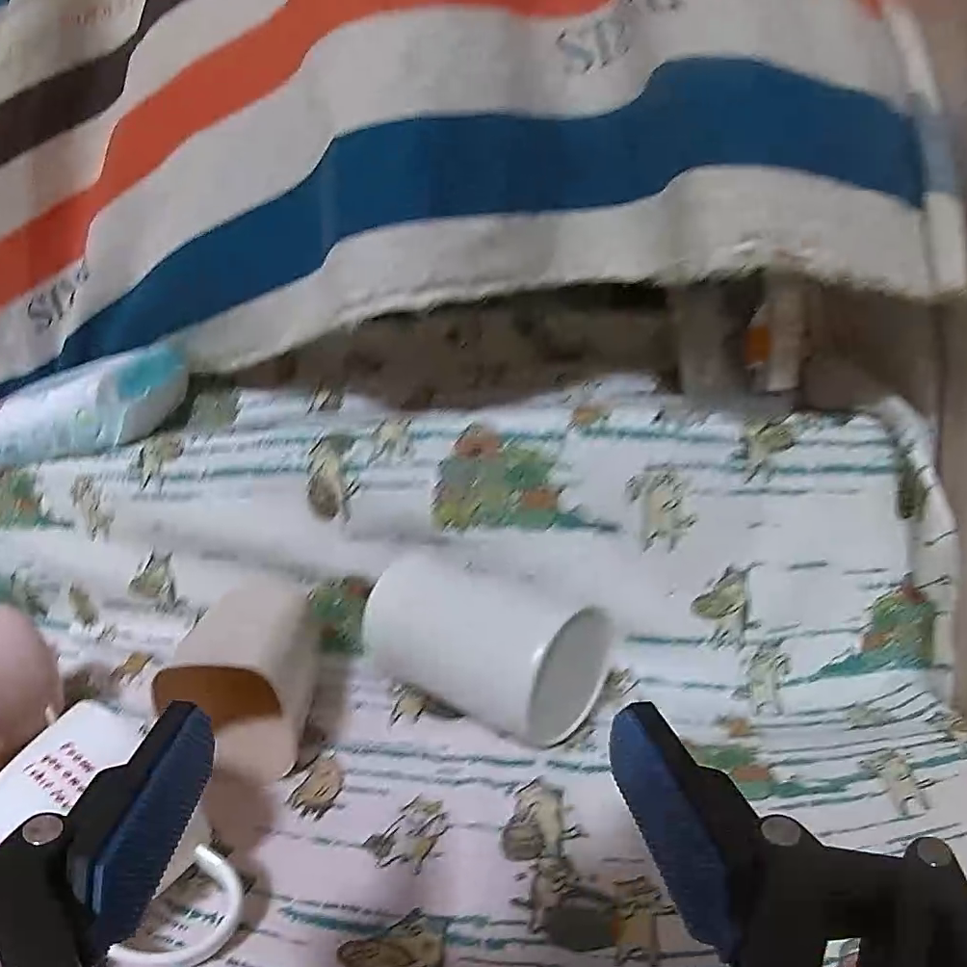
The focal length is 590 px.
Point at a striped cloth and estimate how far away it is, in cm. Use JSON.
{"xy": [100, 125], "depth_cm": 37.1}
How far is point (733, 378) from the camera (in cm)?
29.6
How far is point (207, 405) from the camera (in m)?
0.472
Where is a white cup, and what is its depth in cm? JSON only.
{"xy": [517, 661], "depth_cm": 26.0}
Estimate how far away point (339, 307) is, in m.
0.314
